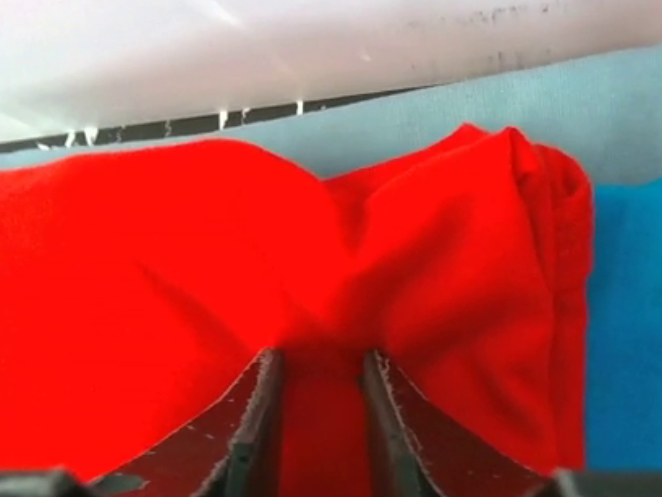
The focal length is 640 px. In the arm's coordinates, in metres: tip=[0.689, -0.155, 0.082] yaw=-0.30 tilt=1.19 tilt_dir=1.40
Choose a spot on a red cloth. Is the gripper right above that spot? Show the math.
Red cloth: at (55, 311)
Going straight down, the gripper lands at: (322, 364)
Error right in the picture ≈ -0.076 m
Error up in the picture ≈ 0.018 m
Picture right, in the arm's axes = (cos(yaw), sin(yaw)) = (cos(-0.30), sin(-0.30)) = (0.955, -0.296)
Picture up, in the arm's axes = (-sin(yaw), cos(yaw)) = (0.296, 0.955)
Move = error right · picture right + error up · picture up = -0.076 · (0.955, -0.296) + 0.018 · (0.296, 0.955) = (-0.067, 0.040) m
Target = tip + move = (0.689, -0.155) + (-0.067, 0.040) = (0.622, -0.115) m
Distance to move = √((-0.067)² + 0.040²) = 0.078 m
Lined up (within 0.02 m)? 0.078 ≥ 0.02, so no
